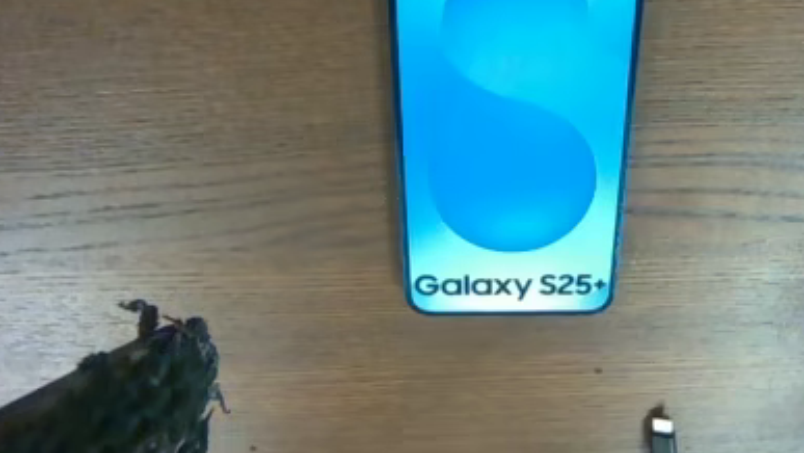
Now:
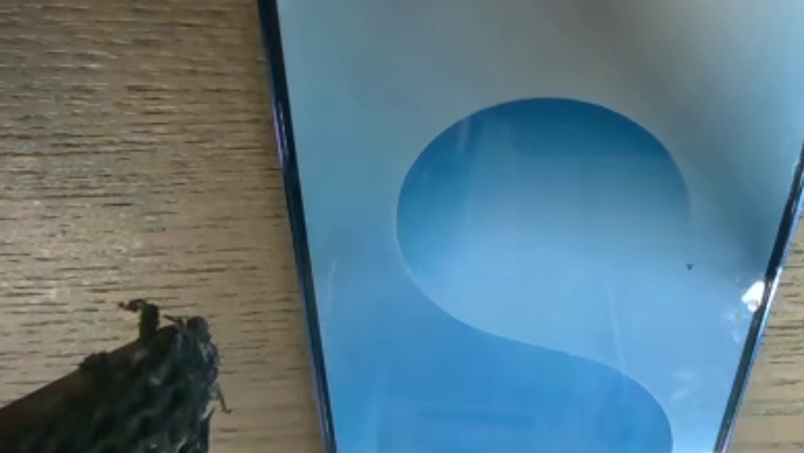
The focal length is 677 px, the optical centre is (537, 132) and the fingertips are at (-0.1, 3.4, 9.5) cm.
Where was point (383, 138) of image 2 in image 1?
out of view
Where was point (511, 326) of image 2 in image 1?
[502, 85]
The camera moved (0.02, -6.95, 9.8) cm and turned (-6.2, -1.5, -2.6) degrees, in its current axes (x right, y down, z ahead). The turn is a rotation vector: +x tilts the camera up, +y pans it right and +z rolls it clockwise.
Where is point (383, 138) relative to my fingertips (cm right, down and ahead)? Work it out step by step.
In image 1: out of view, so can't triangulate
Depth by eye ≈ 9.3 cm
Right of the camera = (x - centre x) * depth / focal length = (383 - 537) * 9.3 / 677 = -2.1 cm
Down from the camera = (y - centre y) * depth / focal length = (138 - 132) * 9.3 / 677 = 0.1 cm
From the fingertips = (right, down, depth) - fingertips = (-2.1, 0.1, 9.3) - (-0.1, 3.4, 9.5) = (-2.0, -3.3, -0.2) cm
Between the fingers? no
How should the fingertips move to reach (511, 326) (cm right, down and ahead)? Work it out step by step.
In image 1: (502, 85)
Lens distortion: small
Without the rotation = (502, 85) rotated by (6.2, 1.5, 2.6) degrees = (523, 9)
Parallax in y = 9 - 326 = -317 px
Pixels from centre = 9 - 132 = -123 px
Depth = (focal length * move down - pixels from centre * move ahead) / parallax = (677 * (-6.95) - (-123) * 9.8) / (-317) = (-4705.15 - (-1205.4)) / (-317) = -3499.75 / (-317) = 11.0 cm
Right of the camera = (x - centre x) * depth / focal length = (511 - 537) * 11.0 / 677 = -0.4 cm
Down from the camera = (y - centre y) * depth / focal length = (326 - 132) * 11.0 / 677 = 3.2 cm
From the fingertips = (right, down, depth) - fingertips = (-0.4, 3.2, 11.0) - (-0.1, 3.4, 9.5) = (-0.3, -0.2, 1.5) cm
Between the fingers? maybe
